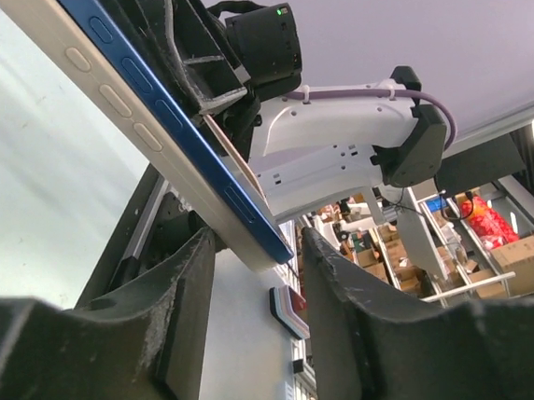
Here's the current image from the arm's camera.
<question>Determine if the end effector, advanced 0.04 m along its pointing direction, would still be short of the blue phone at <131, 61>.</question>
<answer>no</answer>
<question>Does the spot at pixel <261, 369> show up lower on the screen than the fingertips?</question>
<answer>yes</answer>
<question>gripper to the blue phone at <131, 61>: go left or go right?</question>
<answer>left</answer>
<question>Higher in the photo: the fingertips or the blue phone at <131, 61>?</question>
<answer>the blue phone at <131, 61></answer>
